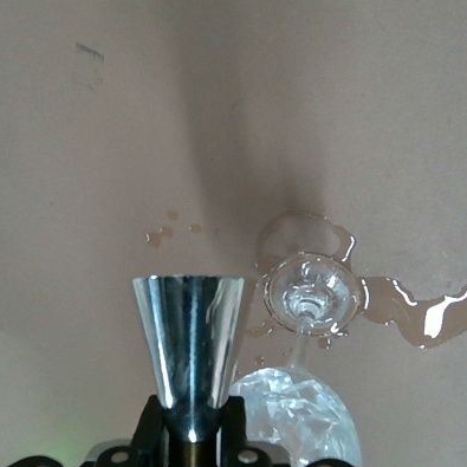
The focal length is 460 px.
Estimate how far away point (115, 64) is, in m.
0.29
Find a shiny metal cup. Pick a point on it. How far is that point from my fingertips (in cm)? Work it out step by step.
Where the fingertips would meet: pixel (194, 440), depth ≈ 16.4 cm
Shiny metal cup: pixel (189, 312), depth ≈ 12.8 cm
Ahead = object depth - fingertip depth = 12.8 - 16.4 = -3.6 cm
Right of the fingertips ≈ 0.1 cm
Down from the fingertips ≈ -5.0 cm
Distance = √(ahead² + right² + down²) = √((-3.6)² + 0.1² + (-5.0)²) = 6.2 cm
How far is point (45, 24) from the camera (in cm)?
28.6
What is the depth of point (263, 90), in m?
0.27
